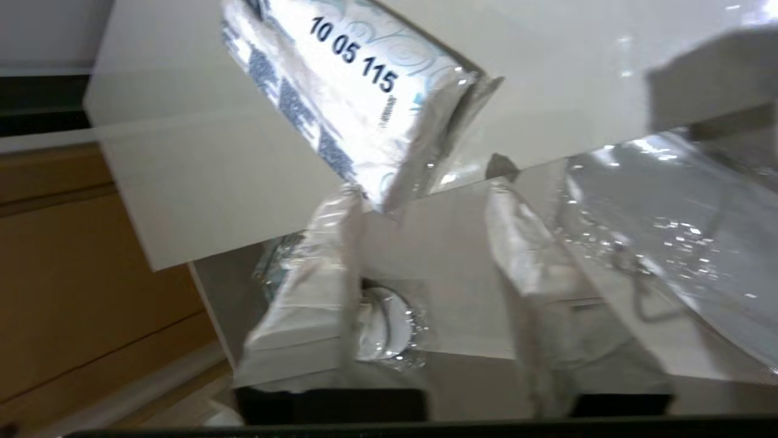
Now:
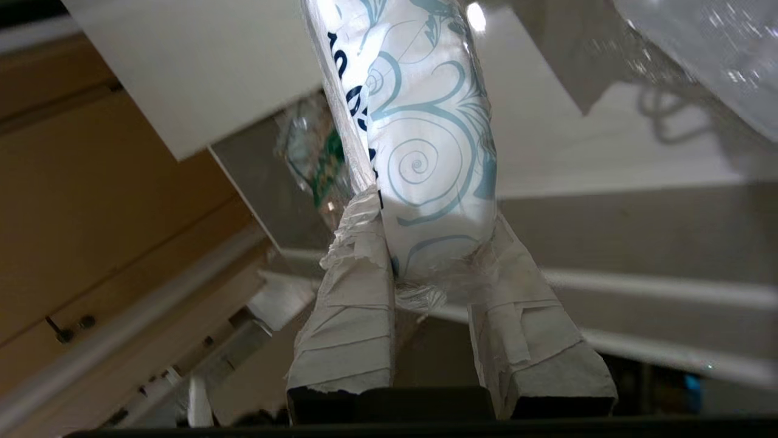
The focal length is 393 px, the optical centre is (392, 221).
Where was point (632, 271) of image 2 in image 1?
out of view
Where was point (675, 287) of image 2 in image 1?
out of view
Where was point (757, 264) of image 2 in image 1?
out of view
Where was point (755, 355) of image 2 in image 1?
out of view
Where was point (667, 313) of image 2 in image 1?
out of view
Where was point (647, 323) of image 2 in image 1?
out of view
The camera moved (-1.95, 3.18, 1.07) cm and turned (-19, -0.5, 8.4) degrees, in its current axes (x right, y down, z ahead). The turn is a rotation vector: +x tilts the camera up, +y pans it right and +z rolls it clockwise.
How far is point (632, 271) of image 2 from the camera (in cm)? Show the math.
Same point in image 1: out of view, so can't triangulate
Depth by eye: about 35.1 cm
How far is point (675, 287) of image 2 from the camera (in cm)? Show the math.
Same point in image 1: out of view, so can't triangulate
Depth by eye: about 31.6 cm
